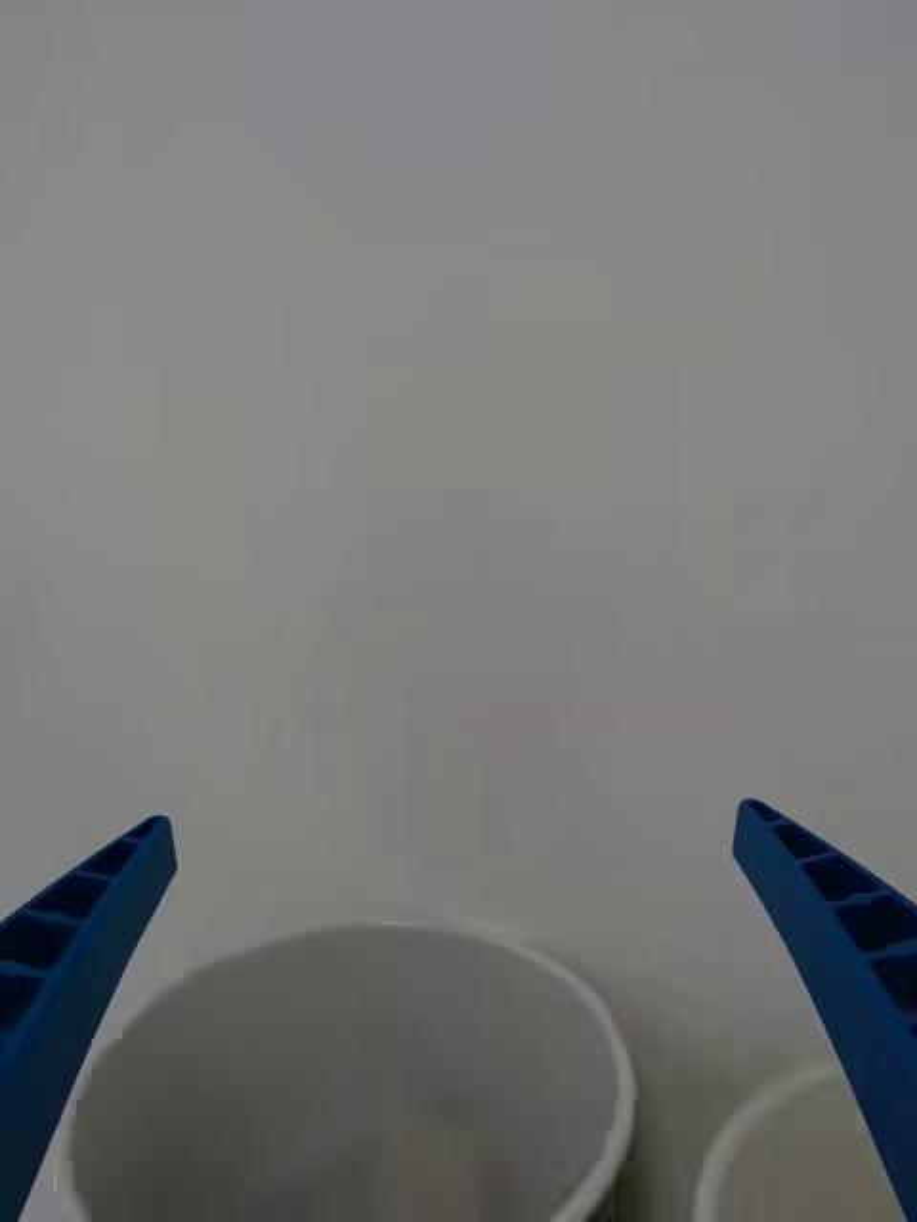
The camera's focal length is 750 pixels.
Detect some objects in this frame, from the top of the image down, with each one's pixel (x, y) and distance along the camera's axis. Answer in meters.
1. white bowl: [363, 1072]; 0.362 m
2. white bowl: [801, 1148]; 0.253 m

